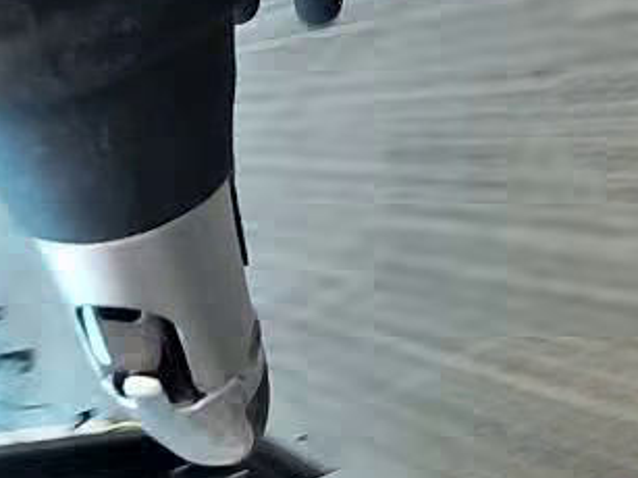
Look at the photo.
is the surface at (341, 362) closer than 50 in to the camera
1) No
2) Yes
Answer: 2
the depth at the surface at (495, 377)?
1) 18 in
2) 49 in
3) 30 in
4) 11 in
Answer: 3
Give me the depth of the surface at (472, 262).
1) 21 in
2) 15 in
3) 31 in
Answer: 3
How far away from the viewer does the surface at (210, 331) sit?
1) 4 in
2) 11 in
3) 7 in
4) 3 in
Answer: 1
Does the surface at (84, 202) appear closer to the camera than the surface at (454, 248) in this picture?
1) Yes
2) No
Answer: 1
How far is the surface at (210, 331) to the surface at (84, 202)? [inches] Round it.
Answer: 2 in
